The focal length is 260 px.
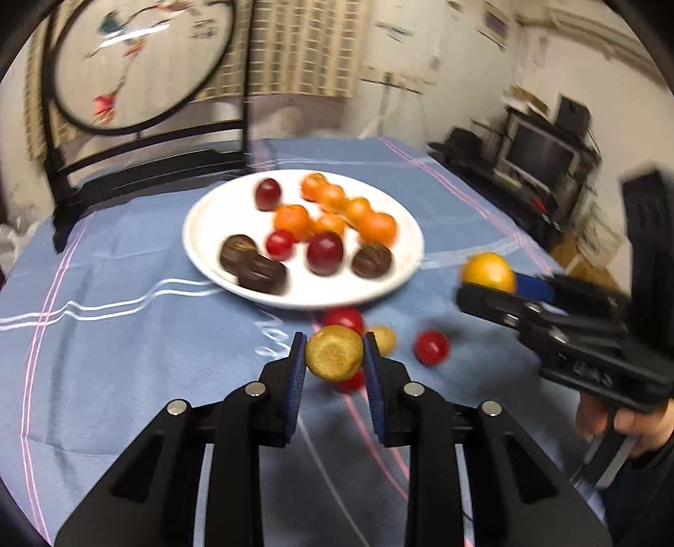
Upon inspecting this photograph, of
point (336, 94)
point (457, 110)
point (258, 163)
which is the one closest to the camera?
point (258, 163)

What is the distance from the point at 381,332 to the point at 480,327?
118mm

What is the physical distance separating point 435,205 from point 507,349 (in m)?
0.276

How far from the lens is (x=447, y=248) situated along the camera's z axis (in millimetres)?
319

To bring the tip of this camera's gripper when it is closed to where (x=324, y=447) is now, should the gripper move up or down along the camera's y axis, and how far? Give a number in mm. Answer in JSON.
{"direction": "down", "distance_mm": 74}

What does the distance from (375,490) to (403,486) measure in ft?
0.063

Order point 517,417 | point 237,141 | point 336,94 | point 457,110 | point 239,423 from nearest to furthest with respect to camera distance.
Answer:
point 239,423, point 517,417, point 237,141, point 336,94, point 457,110

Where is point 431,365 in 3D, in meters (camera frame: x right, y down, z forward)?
(0.080, 0.073, 0.192)

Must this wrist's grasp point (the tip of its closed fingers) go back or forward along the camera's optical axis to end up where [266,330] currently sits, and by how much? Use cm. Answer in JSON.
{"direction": "forward", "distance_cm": 6.7}

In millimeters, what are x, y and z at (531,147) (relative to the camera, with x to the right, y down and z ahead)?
(1061, -696, 950)

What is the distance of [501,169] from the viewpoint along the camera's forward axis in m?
1.211

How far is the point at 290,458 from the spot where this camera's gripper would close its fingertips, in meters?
0.083

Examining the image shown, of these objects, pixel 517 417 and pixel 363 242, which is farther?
pixel 363 242

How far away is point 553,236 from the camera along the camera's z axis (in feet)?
2.575

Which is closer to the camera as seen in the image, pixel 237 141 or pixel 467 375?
pixel 467 375

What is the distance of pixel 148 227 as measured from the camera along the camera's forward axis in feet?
0.902

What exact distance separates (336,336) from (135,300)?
20.5 cm

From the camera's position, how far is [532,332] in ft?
0.303

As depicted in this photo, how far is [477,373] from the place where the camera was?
0.188 metres

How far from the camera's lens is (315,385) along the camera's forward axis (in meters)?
0.171

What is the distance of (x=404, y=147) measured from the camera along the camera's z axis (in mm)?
619

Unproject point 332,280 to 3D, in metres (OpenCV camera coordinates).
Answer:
(-0.001, 0.003, 0.243)

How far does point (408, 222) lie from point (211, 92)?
2.880 ft

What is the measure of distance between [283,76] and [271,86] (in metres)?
0.065

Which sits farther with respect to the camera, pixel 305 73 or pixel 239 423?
pixel 305 73

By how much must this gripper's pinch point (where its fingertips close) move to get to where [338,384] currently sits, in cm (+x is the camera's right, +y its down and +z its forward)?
(0.4, 4.2, 4.1)

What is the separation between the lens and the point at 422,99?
101.9 centimetres
